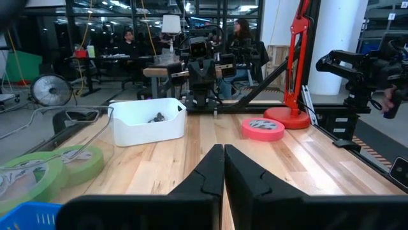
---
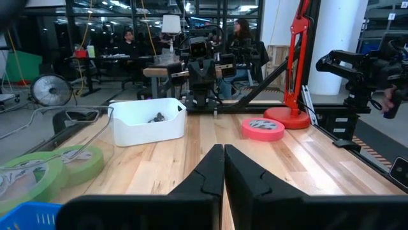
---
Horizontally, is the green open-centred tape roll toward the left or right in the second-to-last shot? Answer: left
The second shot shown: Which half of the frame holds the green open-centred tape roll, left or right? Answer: left
